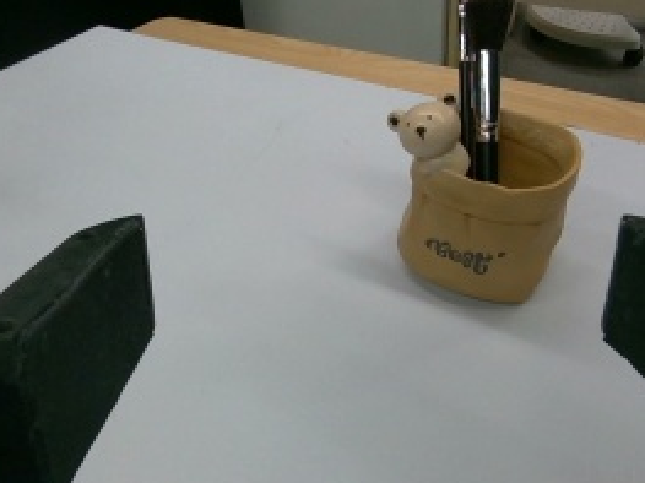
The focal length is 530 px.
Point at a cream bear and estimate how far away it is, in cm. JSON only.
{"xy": [427, 126], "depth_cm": 23.1}
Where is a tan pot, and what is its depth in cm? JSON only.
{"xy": [481, 229], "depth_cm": 24.3}
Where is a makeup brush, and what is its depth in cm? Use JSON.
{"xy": [489, 3], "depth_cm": 26.3}
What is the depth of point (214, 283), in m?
0.305
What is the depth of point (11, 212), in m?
0.374
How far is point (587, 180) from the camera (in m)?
0.346
